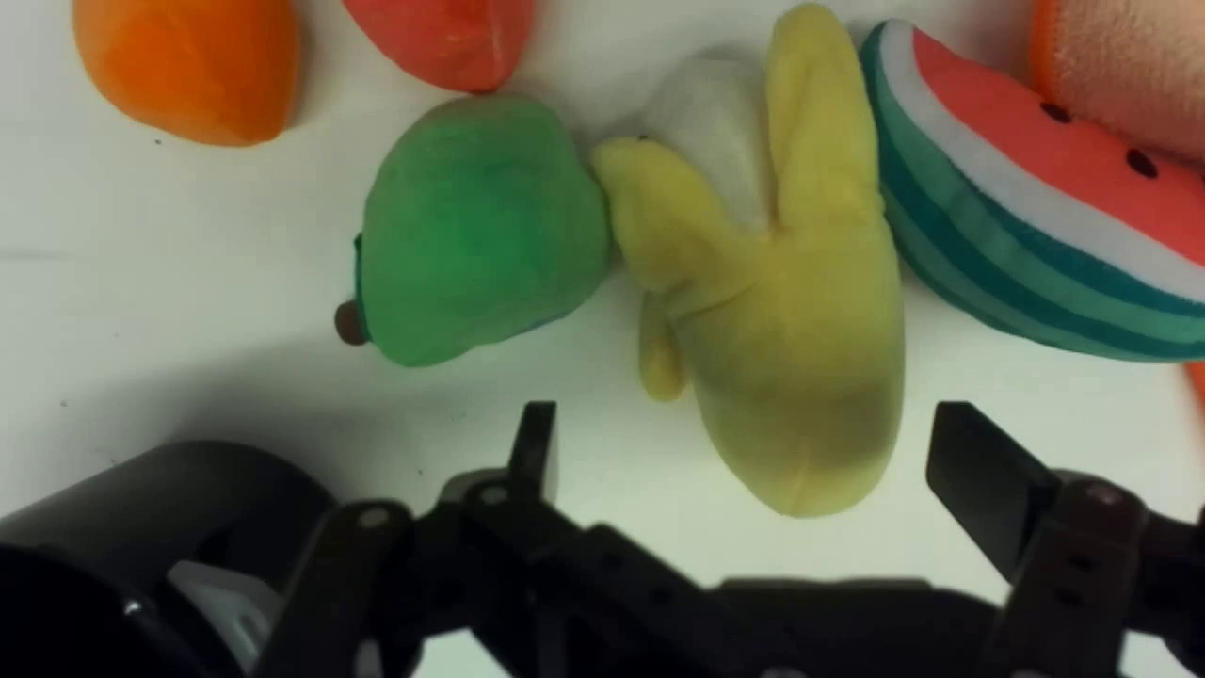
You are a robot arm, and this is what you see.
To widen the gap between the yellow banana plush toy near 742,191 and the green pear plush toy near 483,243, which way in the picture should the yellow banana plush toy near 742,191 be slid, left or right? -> right
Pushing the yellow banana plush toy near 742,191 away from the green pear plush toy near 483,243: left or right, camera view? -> right
